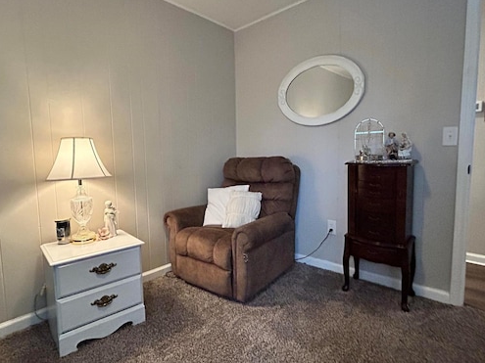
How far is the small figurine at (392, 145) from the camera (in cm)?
193.1
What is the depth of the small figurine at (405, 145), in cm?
190.4
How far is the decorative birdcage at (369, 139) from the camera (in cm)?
217.2
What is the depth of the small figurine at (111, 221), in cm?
187.4
